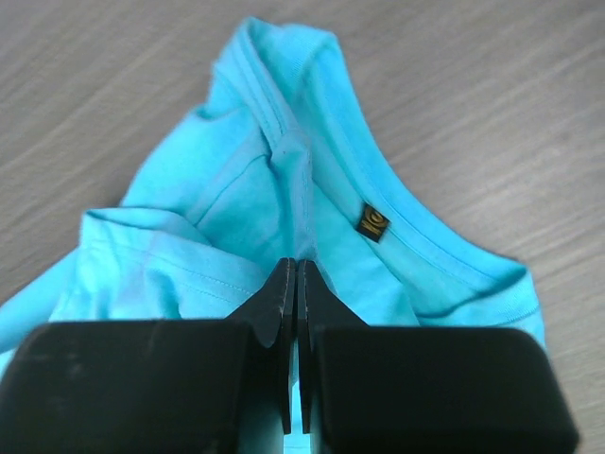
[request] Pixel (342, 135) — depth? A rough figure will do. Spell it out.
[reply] Two hundred four millimetres.
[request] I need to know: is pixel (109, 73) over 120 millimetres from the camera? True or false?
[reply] True.
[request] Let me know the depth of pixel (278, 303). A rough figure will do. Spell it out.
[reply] Ninety-eight millimetres.
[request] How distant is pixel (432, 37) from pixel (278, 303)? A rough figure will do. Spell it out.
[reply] One hundred sixty-five millimetres.
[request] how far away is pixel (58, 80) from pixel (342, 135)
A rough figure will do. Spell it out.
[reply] One hundred eighty-five millimetres.
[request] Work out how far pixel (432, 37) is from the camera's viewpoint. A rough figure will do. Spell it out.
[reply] One hundred eighty-nine millimetres.
